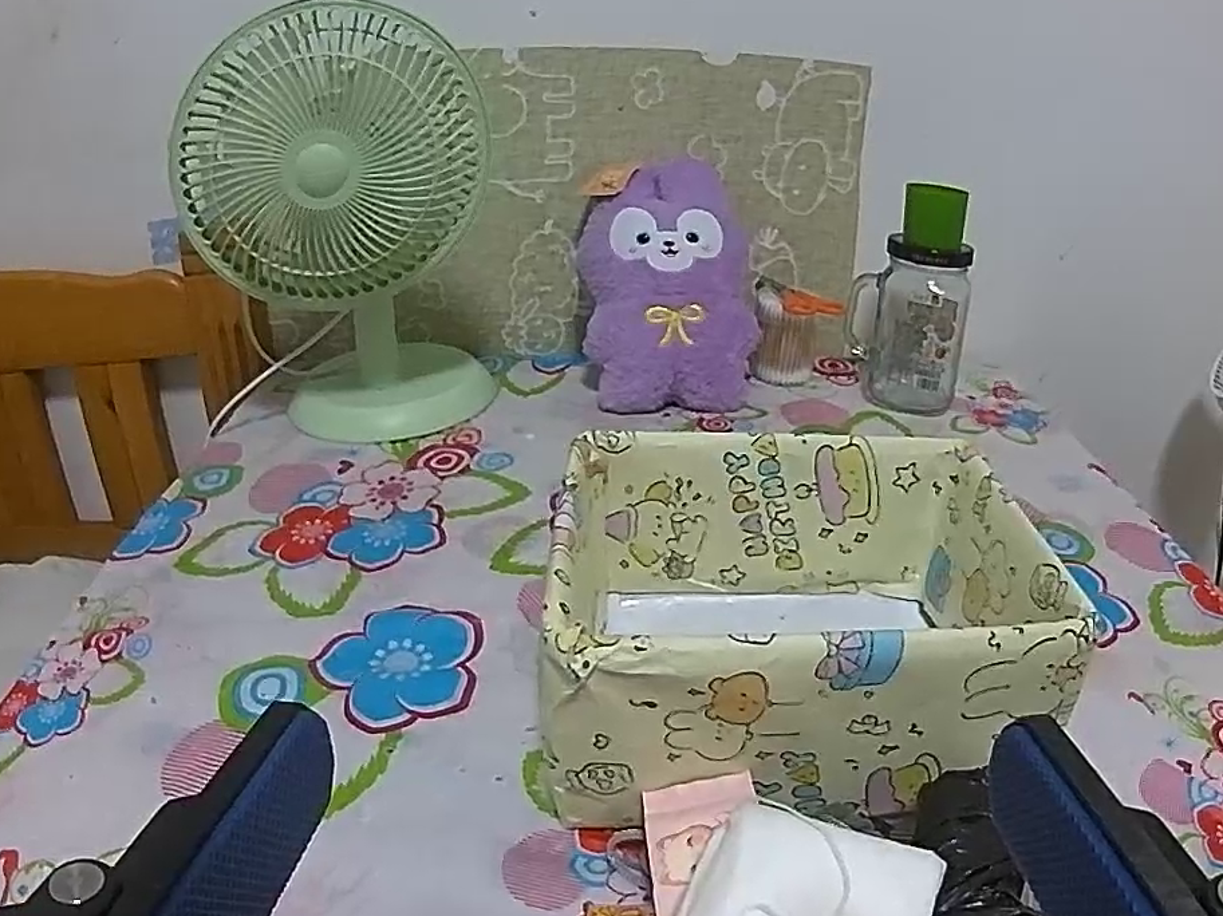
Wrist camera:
If the picture were rotated 270 degrees clockwise, would the purple plush toy appear above or below the green desk fan?
Above
Suppose the purple plush toy is centered in the frame; which way should the camera turn to center the green desk fan instead, right or left?
Left
Sorting the image centre and the pale yellow cartoon-print box seen at (x=825, y=695) by x ascending, which comes first, the centre or the object?
The centre
Would the green lid get closer to the centre if the camera's view shifted right?
Yes
